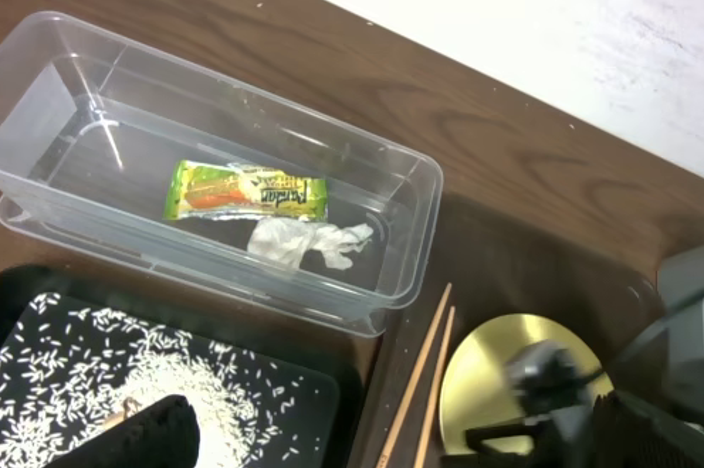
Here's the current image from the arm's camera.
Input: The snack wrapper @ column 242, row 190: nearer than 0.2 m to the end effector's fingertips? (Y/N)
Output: N
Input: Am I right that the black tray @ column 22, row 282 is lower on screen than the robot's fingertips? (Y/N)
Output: N.
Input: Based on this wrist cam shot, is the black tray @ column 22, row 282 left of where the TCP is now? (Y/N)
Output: Y
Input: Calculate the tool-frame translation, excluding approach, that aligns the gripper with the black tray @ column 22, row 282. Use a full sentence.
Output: The alignment correction needed for the black tray @ column 22, row 282 in the gripper's frame is 0.279 m left and 0.099 m down.
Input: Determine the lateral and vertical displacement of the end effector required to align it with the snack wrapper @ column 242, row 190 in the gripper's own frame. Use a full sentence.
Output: To line the gripper up with the snack wrapper @ column 242, row 190 in its own frame, it should move 0.134 m left and 0.057 m down.
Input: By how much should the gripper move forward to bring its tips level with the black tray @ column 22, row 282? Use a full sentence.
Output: In the pointing direction, the distance still to close between the jaws and the black tray @ column 22, row 282 is 0.228 m.
